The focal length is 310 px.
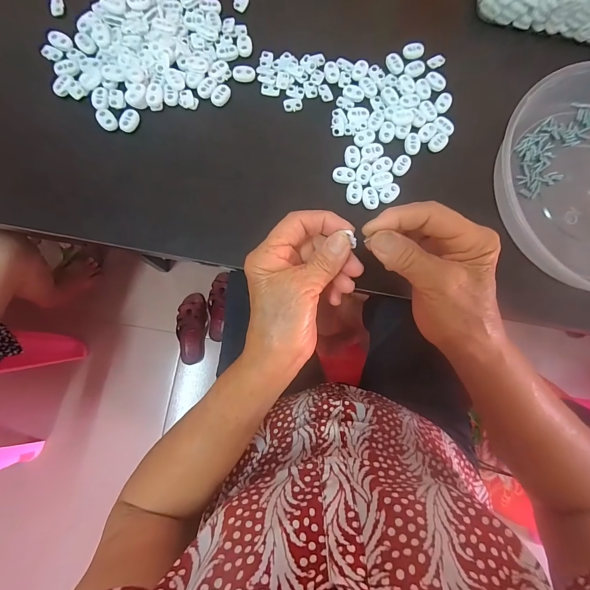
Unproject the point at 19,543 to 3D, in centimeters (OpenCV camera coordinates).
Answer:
(-118.9, 107.2, 132.3)

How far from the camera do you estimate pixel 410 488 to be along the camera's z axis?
0.235 metres

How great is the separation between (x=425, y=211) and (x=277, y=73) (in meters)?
0.231

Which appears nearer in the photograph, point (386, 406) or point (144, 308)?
point (386, 406)

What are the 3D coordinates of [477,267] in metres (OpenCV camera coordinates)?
(0.120, -0.018, 0.201)

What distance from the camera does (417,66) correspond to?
32.7 centimetres

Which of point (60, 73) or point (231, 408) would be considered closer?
point (231, 408)

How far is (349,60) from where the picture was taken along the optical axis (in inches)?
12.72

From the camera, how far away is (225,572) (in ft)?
0.623

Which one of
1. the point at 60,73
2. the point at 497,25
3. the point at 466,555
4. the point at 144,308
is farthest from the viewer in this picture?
the point at 144,308

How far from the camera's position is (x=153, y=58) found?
298mm

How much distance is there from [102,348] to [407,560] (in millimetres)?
1046

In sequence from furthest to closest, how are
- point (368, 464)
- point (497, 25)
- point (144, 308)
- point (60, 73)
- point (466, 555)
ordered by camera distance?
1. point (144, 308)
2. point (497, 25)
3. point (60, 73)
4. point (368, 464)
5. point (466, 555)

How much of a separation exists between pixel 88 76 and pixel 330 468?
42.9cm

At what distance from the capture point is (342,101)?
1.042 ft

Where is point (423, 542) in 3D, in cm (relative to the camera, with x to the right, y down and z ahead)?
(8.2, 15.7, 19.5)

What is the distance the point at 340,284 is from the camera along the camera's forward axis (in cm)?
24.5

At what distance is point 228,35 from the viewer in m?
0.318

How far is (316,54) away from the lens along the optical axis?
0.320m

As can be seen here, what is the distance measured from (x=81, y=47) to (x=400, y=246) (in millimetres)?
366

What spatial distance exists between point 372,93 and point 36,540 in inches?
81.87

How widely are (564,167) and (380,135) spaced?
0.654 feet

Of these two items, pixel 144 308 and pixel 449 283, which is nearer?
pixel 449 283
